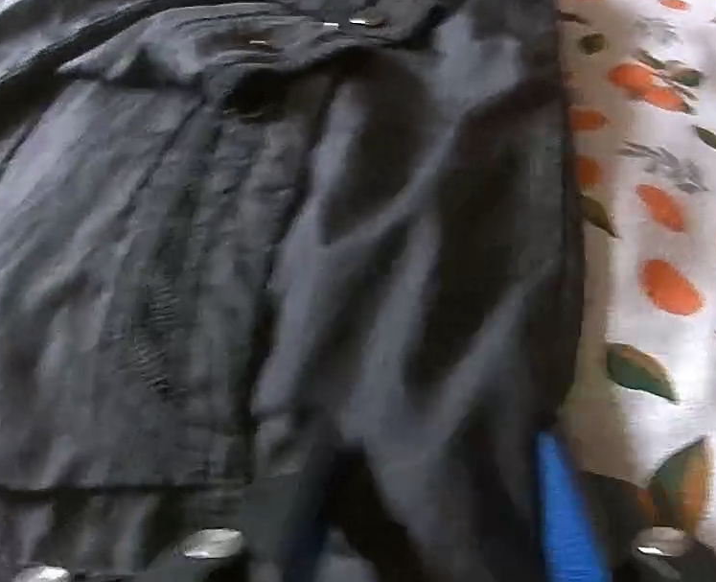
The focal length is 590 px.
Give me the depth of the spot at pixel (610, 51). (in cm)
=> Approx. 26.2 cm.
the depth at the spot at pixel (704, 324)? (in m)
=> Approx. 0.138 m.
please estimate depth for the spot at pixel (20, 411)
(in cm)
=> Approx. 13.6 cm.
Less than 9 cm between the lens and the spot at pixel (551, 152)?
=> Nope.
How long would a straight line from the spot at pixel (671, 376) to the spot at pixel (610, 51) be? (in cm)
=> Approx. 20.2 cm.
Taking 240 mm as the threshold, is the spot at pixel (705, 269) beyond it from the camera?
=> Nope.
